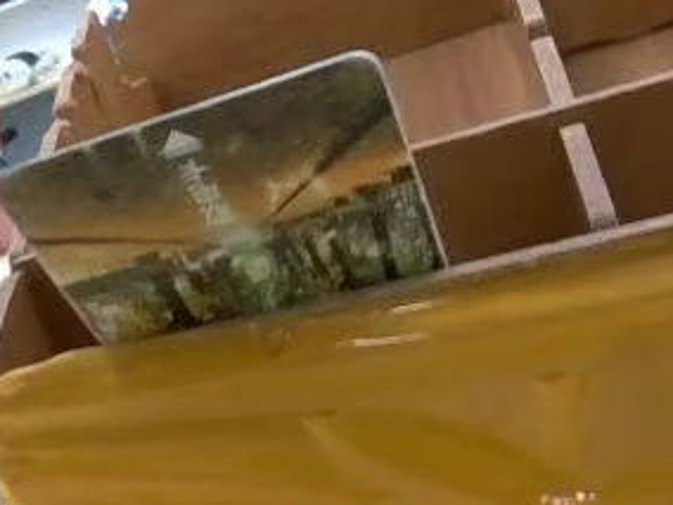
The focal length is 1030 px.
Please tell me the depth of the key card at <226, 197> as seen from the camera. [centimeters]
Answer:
Roughly 13.8 cm.
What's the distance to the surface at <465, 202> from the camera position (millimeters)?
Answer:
Roughly 174 mm.
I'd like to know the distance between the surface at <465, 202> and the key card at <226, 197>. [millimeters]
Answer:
50 mm
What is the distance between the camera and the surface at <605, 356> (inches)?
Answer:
Around 5.8 in.
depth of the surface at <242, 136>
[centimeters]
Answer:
Around 13.1 cm.
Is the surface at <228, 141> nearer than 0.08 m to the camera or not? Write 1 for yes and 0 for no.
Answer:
0
